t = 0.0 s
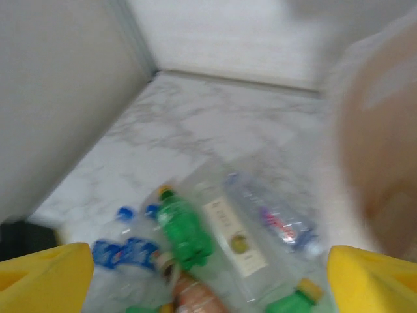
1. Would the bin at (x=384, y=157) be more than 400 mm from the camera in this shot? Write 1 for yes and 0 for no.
0
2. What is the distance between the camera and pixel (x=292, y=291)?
330 mm
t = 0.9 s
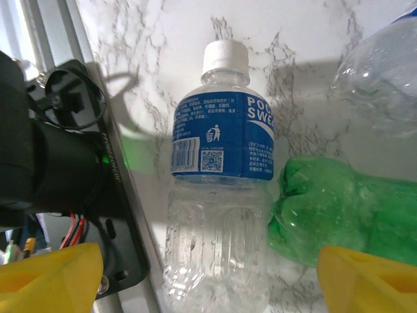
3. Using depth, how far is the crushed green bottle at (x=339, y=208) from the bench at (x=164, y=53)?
182 mm
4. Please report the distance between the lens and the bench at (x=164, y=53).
221 mm
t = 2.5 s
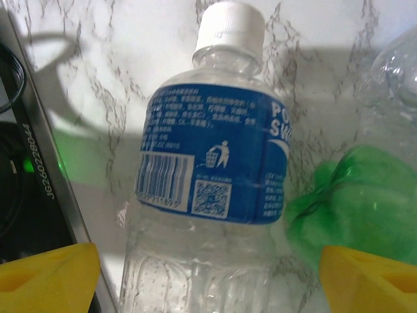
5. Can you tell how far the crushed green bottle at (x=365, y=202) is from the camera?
99 mm
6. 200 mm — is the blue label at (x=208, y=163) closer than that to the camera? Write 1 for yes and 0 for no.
1
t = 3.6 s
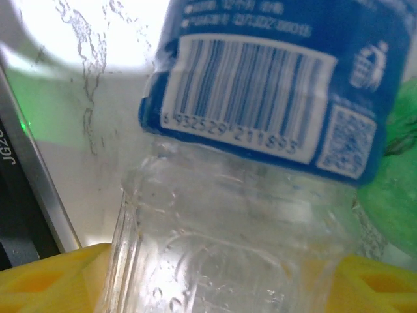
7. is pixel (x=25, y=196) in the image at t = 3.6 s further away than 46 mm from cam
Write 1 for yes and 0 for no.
1
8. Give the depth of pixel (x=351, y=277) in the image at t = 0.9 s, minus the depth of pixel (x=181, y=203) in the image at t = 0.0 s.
-347 mm
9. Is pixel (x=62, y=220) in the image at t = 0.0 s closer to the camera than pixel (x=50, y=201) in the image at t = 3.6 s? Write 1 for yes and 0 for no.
0
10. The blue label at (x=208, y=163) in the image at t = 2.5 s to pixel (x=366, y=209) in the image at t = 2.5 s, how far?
65 mm
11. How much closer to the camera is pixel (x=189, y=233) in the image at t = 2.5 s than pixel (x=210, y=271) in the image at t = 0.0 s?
309 mm
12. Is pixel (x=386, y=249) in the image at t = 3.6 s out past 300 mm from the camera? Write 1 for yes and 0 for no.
0
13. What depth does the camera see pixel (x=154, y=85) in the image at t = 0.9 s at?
218 mm
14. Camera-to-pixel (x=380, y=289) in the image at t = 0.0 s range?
66 mm
